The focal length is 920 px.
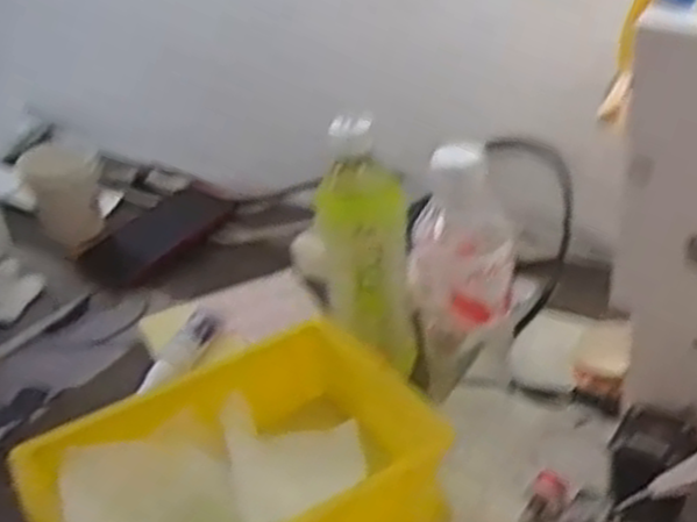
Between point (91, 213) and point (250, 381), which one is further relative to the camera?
point (91, 213)

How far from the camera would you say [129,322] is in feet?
2.76

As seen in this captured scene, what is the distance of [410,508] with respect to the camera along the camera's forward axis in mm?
577

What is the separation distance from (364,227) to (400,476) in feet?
0.59

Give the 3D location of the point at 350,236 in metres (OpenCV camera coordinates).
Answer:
(0.002, -0.017, 0.658)

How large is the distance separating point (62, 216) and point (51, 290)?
0.12 m

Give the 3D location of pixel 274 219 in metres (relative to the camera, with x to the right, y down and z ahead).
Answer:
(-0.076, -0.043, 0.968)

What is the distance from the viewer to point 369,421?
0.74 m

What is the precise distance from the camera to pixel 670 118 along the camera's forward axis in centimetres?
40.7

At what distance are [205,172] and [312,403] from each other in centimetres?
64.0

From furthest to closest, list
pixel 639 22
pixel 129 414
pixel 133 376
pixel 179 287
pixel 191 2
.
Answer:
pixel 191 2
pixel 179 287
pixel 133 376
pixel 129 414
pixel 639 22

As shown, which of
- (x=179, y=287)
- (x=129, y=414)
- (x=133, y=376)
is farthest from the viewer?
(x=179, y=287)

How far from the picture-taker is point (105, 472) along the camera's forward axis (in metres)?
0.64

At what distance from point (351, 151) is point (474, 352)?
20.4 cm

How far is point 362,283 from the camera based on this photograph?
2.226 feet

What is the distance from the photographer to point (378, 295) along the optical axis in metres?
0.69

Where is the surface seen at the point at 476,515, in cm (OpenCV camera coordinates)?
(9.4, 18.6, 65.6)

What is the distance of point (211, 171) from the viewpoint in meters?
1.28

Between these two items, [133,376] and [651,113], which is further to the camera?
[133,376]

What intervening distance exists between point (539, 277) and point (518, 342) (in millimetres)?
80

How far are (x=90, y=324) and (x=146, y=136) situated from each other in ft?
2.11

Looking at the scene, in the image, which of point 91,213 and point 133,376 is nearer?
point 133,376

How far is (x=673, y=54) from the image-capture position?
390mm
